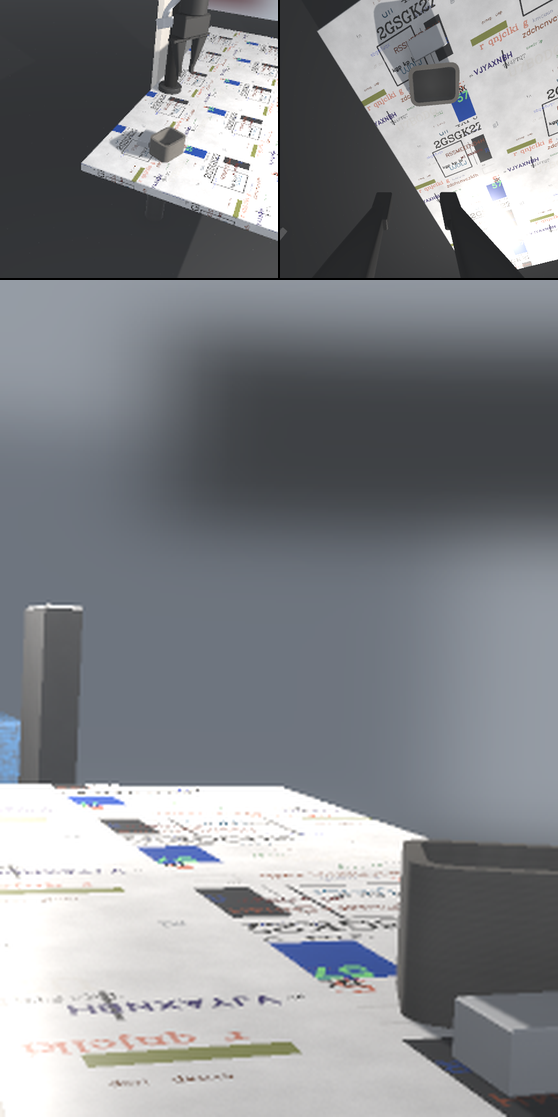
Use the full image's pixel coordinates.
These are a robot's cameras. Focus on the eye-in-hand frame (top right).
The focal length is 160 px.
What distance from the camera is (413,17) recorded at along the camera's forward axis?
29.7 cm

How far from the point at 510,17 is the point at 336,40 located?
0.337 metres

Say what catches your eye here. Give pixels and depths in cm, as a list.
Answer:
- bin (434, 84): 34.1 cm
- box (427, 42): 29.6 cm

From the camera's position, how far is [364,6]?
289mm

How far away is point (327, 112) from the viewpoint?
1.080 metres

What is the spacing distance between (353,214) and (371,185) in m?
0.395

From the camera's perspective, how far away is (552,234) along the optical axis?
526 millimetres

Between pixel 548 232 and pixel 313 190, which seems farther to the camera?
pixel 313 190

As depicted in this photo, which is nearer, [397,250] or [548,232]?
[548,232]

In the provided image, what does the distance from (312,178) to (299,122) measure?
1.601 feet

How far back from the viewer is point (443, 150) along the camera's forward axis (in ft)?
1.331

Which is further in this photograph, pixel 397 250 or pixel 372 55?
pixel 397 250

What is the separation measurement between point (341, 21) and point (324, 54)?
83.6 cm

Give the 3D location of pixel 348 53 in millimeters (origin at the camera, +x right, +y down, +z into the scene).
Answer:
(-146, -175, 317)

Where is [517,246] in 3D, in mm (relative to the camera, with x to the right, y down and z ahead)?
(330, 362, 547)

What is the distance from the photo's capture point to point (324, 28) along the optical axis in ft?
0.982

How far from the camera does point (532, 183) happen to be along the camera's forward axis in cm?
44.8

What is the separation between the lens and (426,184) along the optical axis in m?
0.446
